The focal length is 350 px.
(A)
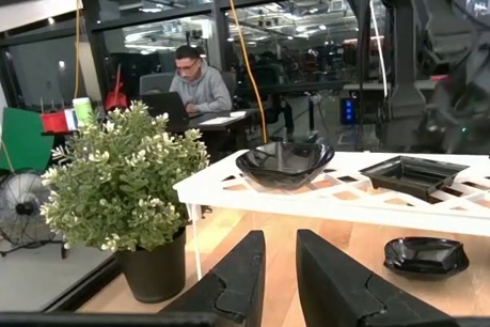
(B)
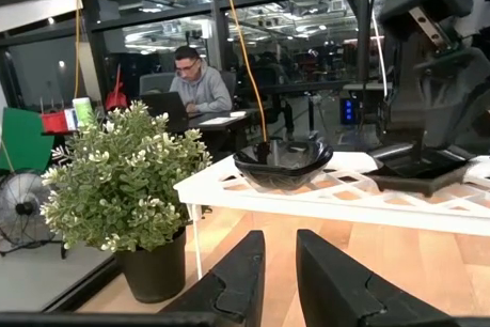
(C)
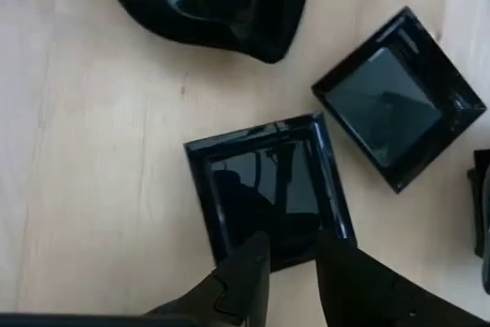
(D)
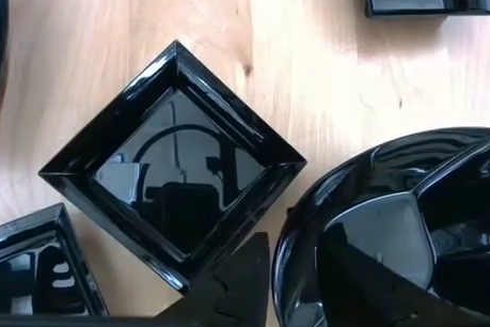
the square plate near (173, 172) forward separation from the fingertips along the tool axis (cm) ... 2.3
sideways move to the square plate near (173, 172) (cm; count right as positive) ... -3.8
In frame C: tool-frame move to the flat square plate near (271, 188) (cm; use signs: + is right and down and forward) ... +0.0, -0.1, +5.0
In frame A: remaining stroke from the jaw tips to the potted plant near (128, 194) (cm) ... 19.3
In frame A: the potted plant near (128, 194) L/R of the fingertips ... left
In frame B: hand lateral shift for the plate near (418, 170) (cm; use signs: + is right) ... +11.8
